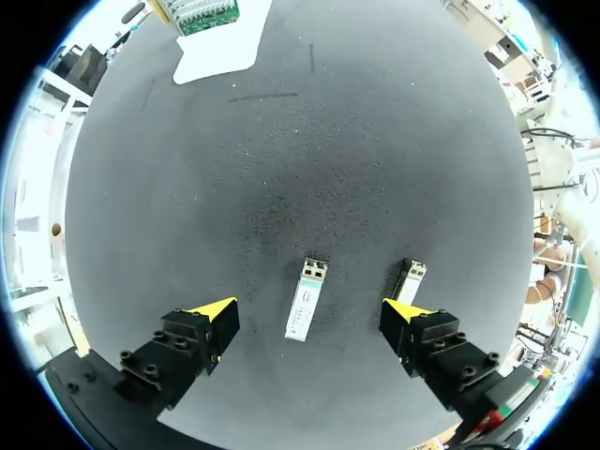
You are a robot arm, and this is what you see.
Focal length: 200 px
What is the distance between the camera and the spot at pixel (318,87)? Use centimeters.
12.3 centimeters.
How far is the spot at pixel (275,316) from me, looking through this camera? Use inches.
4.8 inches.
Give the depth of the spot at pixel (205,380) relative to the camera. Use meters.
0.116 meters.
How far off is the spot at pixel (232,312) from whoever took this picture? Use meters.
0.097 meters.
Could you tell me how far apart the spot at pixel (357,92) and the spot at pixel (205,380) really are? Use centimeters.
27.1 centimeters.
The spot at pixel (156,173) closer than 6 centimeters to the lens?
No.
